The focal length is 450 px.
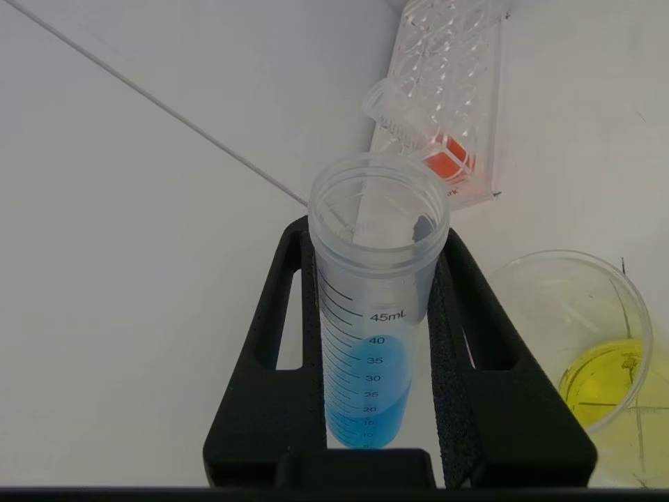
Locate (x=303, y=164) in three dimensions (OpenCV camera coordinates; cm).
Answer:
(-3.5, -9.8, 50.9)

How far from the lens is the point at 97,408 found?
0.316m

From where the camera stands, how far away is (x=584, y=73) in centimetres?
37.2

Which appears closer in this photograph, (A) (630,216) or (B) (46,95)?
(A) (630,216)

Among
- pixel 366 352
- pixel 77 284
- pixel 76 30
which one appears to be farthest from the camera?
pixel 76 30

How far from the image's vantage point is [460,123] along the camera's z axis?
447 millimetres

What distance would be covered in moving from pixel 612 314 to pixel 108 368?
0.342 meters

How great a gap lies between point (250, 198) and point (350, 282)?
0.361 m

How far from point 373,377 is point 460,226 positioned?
290 millimetres

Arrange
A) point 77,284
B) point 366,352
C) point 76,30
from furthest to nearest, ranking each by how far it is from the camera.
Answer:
point 76,30, point 77,284, point 366,352

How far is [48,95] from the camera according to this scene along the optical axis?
34.3cm

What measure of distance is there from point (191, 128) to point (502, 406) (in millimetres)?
413

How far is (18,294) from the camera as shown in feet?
0.986

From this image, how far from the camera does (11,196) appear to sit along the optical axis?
312 mm

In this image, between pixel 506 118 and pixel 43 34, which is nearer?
pixel 43 34

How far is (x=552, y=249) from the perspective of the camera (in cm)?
32.1

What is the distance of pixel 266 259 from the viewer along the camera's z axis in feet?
1.462

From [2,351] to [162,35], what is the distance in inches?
11.96

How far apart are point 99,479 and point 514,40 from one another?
52.9 centimetres

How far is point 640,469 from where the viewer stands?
0.227 meters

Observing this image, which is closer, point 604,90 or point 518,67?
point 604,90

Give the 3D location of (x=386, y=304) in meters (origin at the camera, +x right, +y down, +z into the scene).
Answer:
(0.013, 0.013, 0.109)

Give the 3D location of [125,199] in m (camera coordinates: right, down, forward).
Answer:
(-0.172, -0.043, 0.366)
